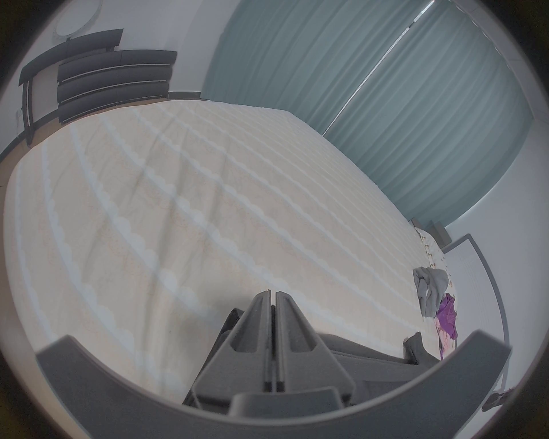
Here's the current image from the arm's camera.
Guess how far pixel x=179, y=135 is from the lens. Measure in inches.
10.0 inches

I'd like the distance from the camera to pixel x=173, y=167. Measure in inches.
8.0 inches

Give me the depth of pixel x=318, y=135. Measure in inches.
35.3 inches

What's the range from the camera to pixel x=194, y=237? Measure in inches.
6.5 inches

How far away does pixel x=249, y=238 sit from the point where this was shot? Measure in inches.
8.0 inches

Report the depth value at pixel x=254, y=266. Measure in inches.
7.2 inches

